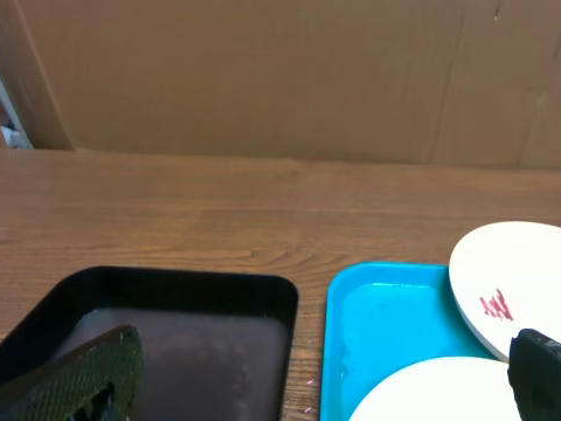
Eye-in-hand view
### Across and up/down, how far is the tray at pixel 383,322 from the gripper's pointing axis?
4.8 centimeters right and 15.1 centimeters down.

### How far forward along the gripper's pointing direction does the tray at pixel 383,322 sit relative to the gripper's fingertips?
About 17.5 centimeters.

